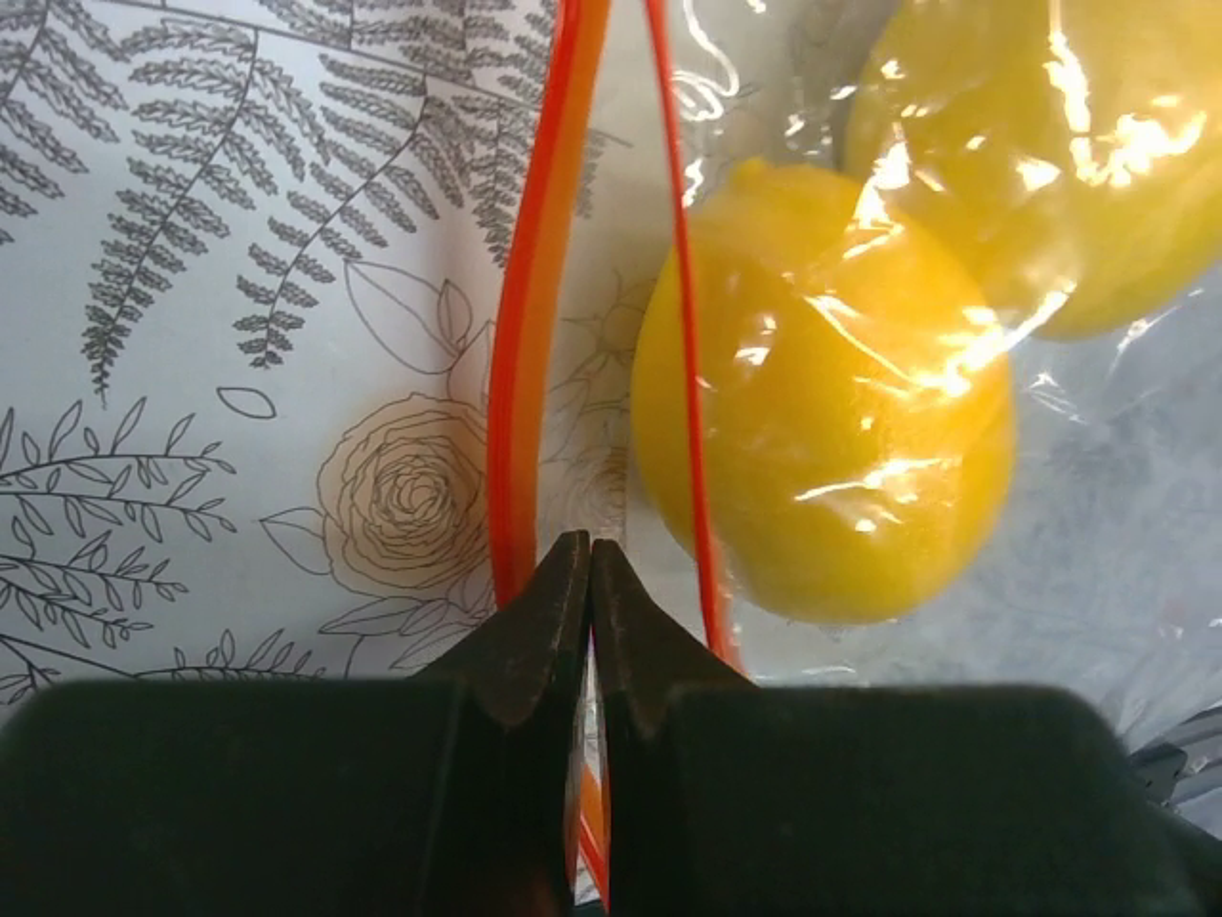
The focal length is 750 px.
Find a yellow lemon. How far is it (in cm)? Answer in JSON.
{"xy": [854, 367], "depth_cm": 12.2}
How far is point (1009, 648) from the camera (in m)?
0.290
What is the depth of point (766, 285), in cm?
12.3
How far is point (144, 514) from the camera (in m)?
0.117
